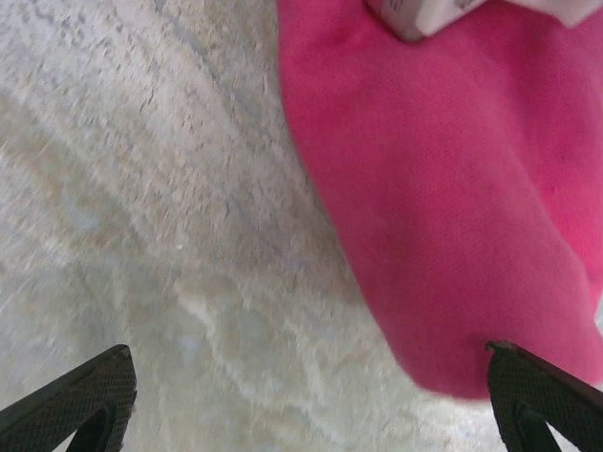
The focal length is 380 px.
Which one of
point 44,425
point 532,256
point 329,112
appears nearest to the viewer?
point 44,425

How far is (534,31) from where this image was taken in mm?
132

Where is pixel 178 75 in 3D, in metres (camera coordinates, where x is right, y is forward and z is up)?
(-0.041, 0.124, 0.050)

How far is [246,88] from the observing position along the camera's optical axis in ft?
0.44

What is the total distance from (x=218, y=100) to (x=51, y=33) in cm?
5.0

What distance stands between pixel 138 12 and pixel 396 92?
85 millimetres

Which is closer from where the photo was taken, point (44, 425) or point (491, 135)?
point (44, 425)

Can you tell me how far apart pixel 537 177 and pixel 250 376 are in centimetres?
14.1

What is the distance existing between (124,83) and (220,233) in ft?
0.19

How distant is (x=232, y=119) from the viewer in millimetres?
136

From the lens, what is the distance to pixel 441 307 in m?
0.12

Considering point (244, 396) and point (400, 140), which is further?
point (244, 396)

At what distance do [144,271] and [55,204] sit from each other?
0.04 m

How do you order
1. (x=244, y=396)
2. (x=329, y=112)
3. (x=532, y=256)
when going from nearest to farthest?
(x=532, y=256) → (x=329, y=112) → (x=244, y=396)

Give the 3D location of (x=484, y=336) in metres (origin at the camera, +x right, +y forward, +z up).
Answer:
(0.054, 0.110, -0.033)

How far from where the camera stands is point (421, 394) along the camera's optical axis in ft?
0.72

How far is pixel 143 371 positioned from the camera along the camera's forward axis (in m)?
0.14

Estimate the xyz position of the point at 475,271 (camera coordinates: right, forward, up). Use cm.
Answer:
(5.2, 11.2, -1.4)

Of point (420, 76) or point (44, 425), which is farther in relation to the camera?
point (420, 76)

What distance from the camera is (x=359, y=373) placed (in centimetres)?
19.2

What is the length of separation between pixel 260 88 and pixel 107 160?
5.8cm

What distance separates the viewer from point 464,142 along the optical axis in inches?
4.67

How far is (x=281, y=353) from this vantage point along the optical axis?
16.7 centimetres
